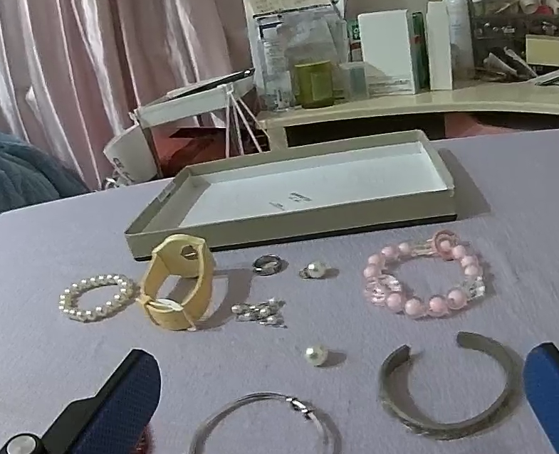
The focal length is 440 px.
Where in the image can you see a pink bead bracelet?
(424, 279)

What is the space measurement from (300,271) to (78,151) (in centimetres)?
120.9

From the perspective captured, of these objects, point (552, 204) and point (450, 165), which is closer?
point (552, 204)

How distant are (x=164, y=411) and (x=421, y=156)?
0.385 m

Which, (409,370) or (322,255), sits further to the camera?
(322,255)

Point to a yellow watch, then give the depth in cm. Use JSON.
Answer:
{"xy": [177, 282], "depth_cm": 34.8}

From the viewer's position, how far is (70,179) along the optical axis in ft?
4.283

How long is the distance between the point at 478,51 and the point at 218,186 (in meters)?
0.809

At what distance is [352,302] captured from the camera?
0.903 feet

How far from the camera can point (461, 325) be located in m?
0.229

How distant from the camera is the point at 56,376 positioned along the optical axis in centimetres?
26.6

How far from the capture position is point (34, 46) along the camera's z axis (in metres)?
1.137

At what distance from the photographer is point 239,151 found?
2.851 feet

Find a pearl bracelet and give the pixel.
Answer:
[97,297]

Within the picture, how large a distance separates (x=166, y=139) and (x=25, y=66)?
0.663 metres

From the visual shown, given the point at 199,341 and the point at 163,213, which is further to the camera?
the point at 163,213

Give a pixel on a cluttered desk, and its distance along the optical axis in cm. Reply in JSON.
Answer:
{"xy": [558, 97], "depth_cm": 69.0}

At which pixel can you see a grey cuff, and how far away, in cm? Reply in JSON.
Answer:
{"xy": [448, 396], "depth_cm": 18.8}

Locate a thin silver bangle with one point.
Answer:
(263, 453)

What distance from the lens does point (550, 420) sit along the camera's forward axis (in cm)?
8.1

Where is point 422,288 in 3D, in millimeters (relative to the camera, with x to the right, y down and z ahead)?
(91, 40, 268)

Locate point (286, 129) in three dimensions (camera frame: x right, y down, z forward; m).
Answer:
(0.012, -0.195, 0.873)

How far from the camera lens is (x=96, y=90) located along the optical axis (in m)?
1.212
